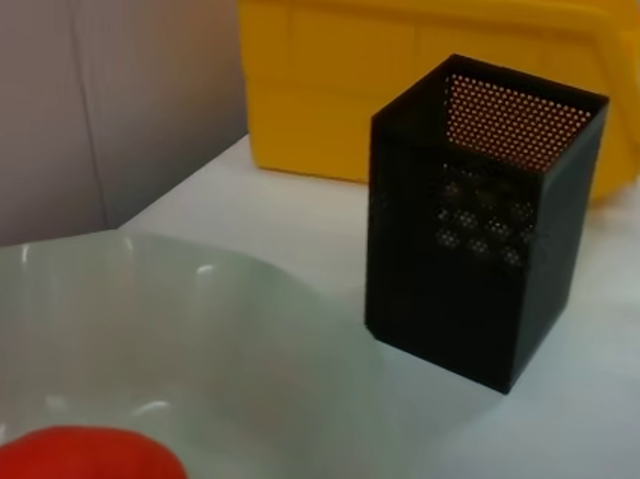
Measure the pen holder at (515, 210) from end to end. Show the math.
Real size ≈ 12.8 cm
Opposite edges: (438, 363), (500, 67)
Apparent size = √((500 − 438)² + (363 − 67)²) = 302 px
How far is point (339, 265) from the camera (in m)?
0.45
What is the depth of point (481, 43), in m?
0.43
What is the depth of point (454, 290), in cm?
36.8
